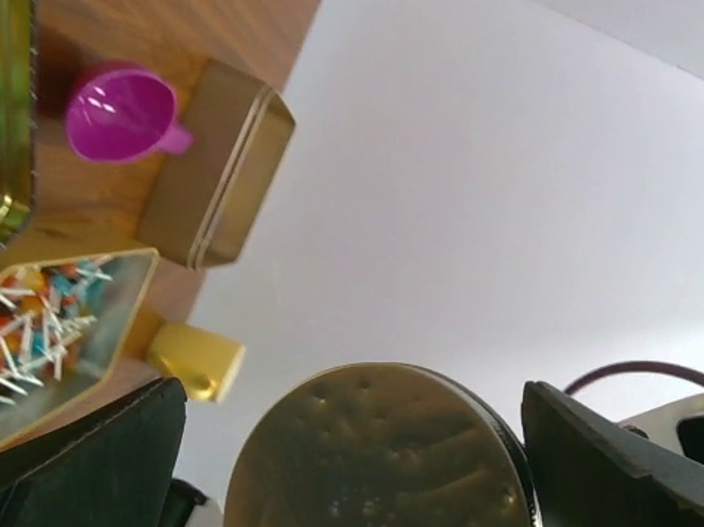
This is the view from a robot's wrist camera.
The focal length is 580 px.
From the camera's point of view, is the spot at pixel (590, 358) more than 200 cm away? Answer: nope
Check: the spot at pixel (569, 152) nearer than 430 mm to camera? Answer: nope
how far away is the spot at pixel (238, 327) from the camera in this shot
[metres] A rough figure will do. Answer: About 0.91 m from the camera.
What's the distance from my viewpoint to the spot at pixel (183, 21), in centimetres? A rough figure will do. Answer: Somewhere near 44 cm.
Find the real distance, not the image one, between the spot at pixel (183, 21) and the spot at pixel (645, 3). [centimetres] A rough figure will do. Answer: ~61 cm
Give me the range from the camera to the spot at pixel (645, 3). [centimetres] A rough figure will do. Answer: Around 74 cm.
